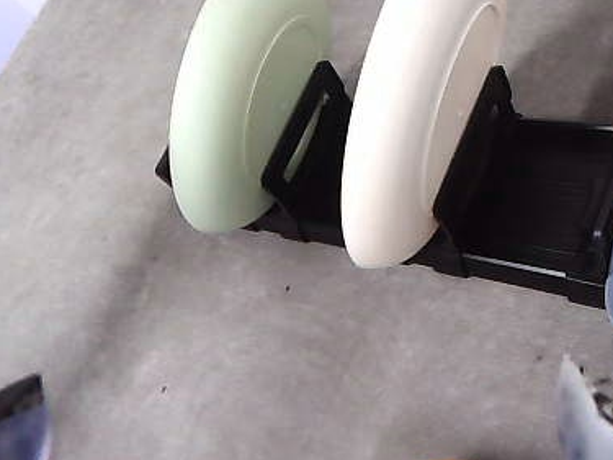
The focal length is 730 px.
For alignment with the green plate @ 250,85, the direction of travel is left.
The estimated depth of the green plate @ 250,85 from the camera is eighteen inches.
